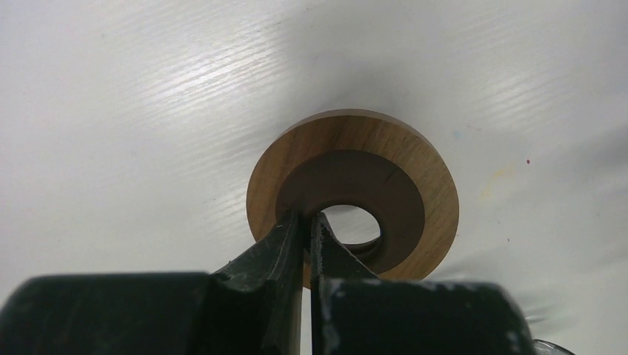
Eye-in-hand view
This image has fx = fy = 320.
depth of point (292, 149)
I need it in centimeters. Reply in plain English.
=> The depth is 13.8 centimetres.
How far is point (466, 265) from where the picture was taken? I need it in centimeters. Reply in plain English.
=> Depth: 24.4 centimetres.
How far back from the lens is point (168, 245)? I need it in centimeters. Reply in plain English.
=> 22.6 centimetres, roughly.
does the camera sit more than 9 centimetres from point (173, 266)
(Y/N)
=> Y.
